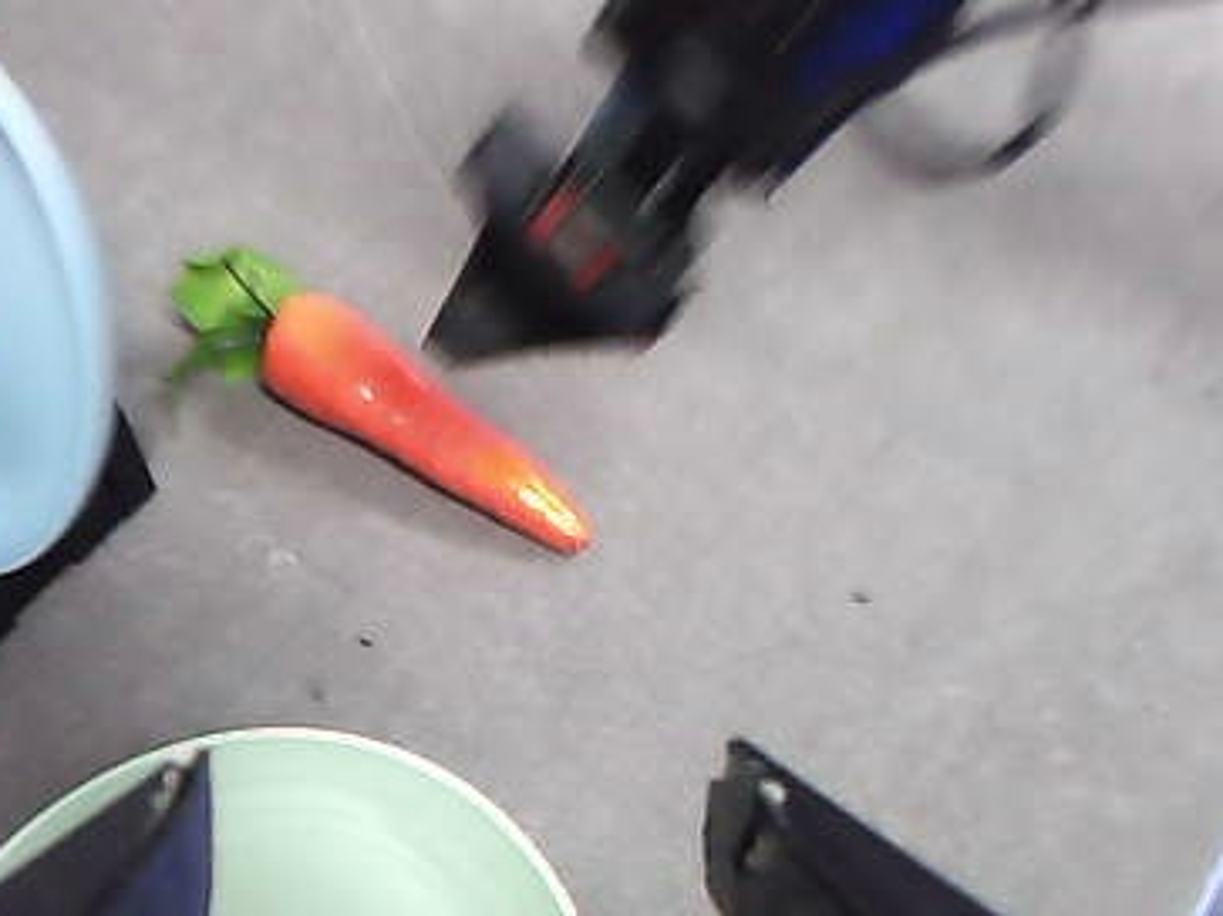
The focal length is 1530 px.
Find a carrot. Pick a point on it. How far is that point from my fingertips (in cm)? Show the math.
Where the fingertips would meet: pixel (465, 795), depth ~ 13.3 cm
Carrot: pixel (318, 351), depth ~ 53.9 cm
Forward = object depth - fingertip depth = 53.9 - 13.3 = 40.6 cm
Right of the fingertips ~ -5.2 cm
Down from the fingertips ~ -7.5 cm
Total distance = sqrt(forward**2 + right**2 + down**2) = sqrt(40.6**2 + (-5.2)**2 + (-7.5)**2) = 41.6 cm
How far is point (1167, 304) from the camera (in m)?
0.565
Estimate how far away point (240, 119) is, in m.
0.668
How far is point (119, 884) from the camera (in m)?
0.102
